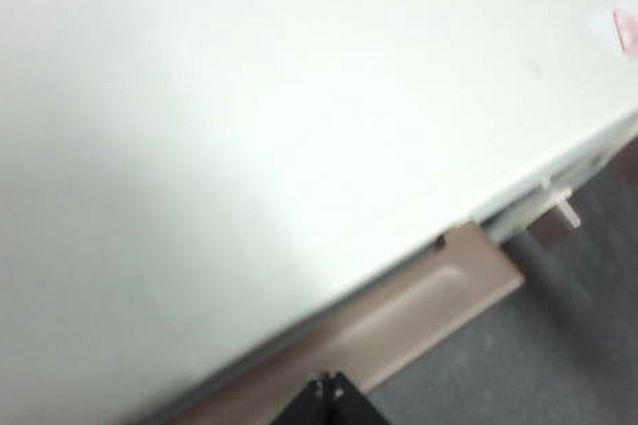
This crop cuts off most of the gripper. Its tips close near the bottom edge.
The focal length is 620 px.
Input: What would it take, sideways and vertically, for the arm to point at the oven (cm)?
Output: left by 3.2 centimetres; up by 4.2 centimetres
Input: What's the remaining forward stroke to the oven (cm)?
Output: 7.6 centimetres
Input: How far forward along the gripper's pointing direction does the handle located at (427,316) sit relative to the gripper's fingertips (cm)?
Output: 6.3 centimetres
Input: Can you see if the handle is left of the fingertips? True or false?
Output: false
